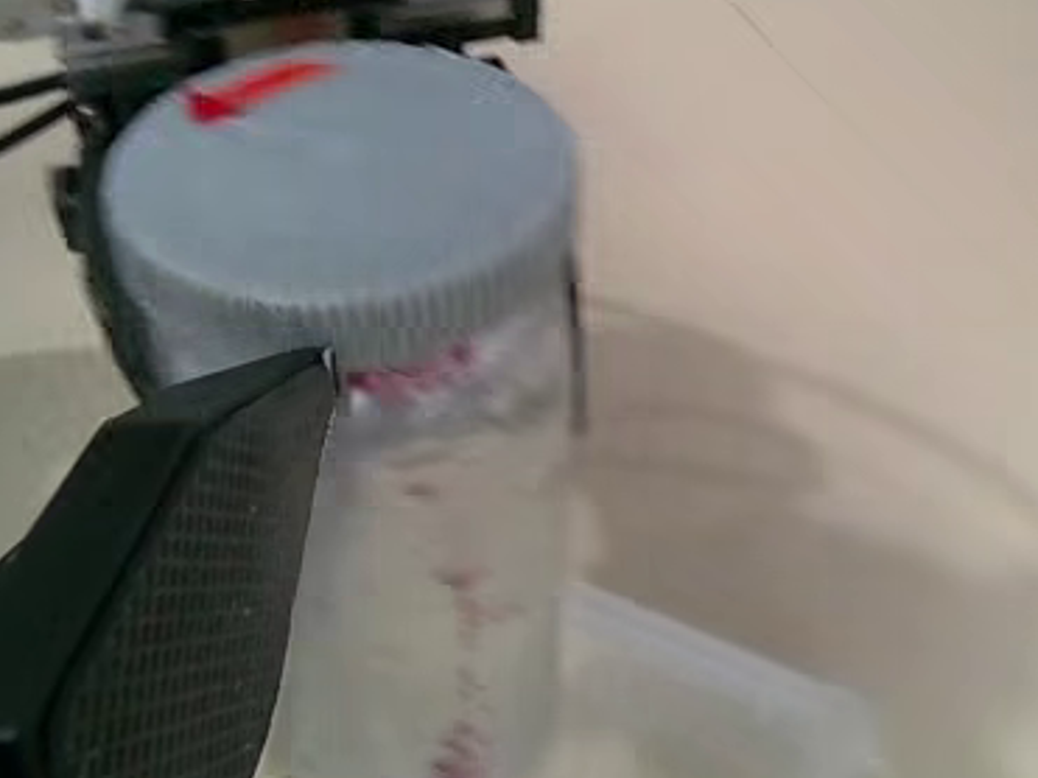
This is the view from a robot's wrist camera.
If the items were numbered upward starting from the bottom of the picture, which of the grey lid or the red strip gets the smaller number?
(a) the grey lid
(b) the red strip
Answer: (a)
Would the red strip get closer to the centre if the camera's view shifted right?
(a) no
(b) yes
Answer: (a)
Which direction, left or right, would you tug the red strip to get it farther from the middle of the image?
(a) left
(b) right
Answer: (a)
